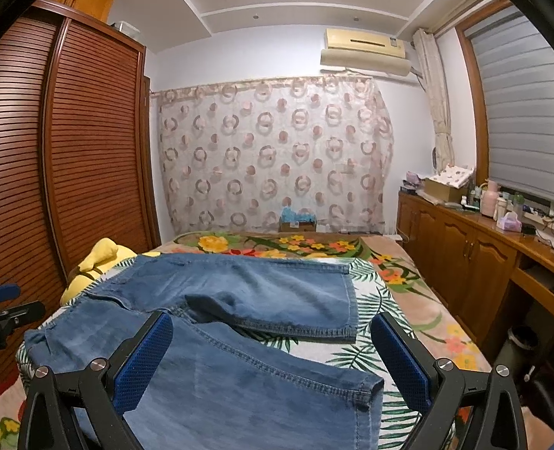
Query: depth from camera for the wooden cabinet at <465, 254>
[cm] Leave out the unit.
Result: 113.7
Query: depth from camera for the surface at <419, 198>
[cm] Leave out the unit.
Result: 175.0
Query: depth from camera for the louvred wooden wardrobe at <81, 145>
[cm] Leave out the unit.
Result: 82.3
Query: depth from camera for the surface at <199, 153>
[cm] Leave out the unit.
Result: 220.3
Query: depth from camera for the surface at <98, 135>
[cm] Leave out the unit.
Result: 93.6
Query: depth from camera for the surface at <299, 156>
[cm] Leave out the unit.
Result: 217.1
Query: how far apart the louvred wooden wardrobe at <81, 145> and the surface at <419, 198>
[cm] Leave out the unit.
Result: 230.4
